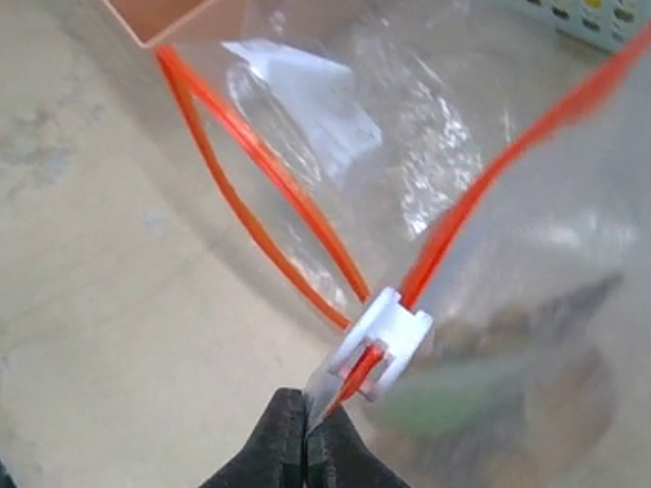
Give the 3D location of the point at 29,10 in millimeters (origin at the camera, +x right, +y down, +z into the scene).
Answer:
(-265, -207, 682)

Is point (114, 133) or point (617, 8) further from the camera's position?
point (114, 133)

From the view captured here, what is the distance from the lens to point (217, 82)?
43.3 cm

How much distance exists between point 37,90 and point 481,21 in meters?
0.36

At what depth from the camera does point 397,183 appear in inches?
20.02

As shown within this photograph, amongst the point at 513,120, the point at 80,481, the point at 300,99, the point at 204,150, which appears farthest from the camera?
the point at 204,150

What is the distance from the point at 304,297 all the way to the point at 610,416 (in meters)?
0.20

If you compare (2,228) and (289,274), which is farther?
(2,228)

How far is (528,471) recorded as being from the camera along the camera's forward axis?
40.3 centimetres

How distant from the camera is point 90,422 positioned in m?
0.48

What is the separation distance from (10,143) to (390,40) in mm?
315

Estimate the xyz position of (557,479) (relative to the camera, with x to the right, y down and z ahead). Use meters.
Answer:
(0.127, 0.129, 0.398)

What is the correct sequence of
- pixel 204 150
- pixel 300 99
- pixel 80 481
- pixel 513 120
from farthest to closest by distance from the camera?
pixel 204 150 → pixel 513 120 → pixel 80 481 → pixel 300 99

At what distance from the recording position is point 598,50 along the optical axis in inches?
20.41

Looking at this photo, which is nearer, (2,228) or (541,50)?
(541,50)

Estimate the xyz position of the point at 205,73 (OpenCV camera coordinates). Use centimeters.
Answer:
(-6.9, -9.6, 43.6)

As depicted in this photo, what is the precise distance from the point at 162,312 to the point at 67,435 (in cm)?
10.3

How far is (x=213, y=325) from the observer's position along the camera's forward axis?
19.35 inches

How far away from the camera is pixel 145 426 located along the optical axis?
1.539 feet

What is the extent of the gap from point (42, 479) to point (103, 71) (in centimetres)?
33.2

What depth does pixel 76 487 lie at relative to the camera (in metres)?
0.46

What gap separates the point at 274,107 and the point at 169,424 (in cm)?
20.7

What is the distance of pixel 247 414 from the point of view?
1.499 feet
